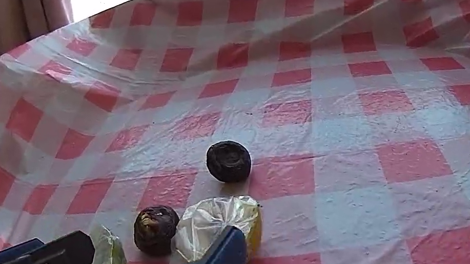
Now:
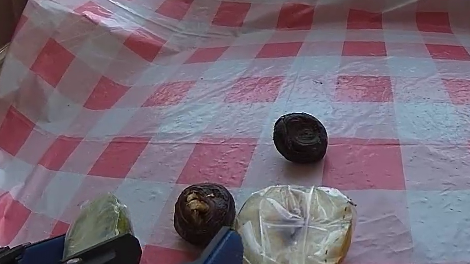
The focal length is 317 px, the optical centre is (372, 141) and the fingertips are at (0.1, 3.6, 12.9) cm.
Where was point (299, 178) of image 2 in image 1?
[228, 194]
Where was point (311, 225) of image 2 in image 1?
[228, 225]
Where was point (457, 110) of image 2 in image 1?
[368, 120]
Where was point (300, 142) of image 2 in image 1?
[227, 164]
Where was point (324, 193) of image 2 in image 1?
[239, 200]
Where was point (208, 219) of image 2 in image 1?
[158, 231]
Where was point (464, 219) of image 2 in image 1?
[365, 211]
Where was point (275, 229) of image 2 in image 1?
[203, 231]
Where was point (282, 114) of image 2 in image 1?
[213, 143]
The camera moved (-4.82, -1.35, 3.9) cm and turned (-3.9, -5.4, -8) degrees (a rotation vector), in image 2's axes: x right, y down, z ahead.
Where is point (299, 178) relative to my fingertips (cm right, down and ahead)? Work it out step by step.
Match in image 1: (228, 194)
Lens distortion: too large to triangulate
Depth ≈ 21.7 cm
Right of the camera ≈ -5.2 cm
Down from the camera ≈ 2.6 cm
Offset = (right, down, depth) - fingertips = (-5.2, 2.6, 21.7) - (0.1, 3.6, 12.9) = (-5.3, -1.0, 8.8) cm
Between the fingers? no
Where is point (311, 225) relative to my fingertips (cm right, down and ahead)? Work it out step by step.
Match in image 1: (228, 225)
Lens distortion: too large to triangulate
Depth ≈ 15.0 cm
Right of the camera ≈ -3.0 cm
Down from the camera ≈ 4.1 cm
Offset = (right, down, depth) - fingertips = (-3.0, 4.1, 15.0) - (0.1, 3.6, 12.9) = (-3.1, 0.5, 2.1) cm
Between the fingers? no
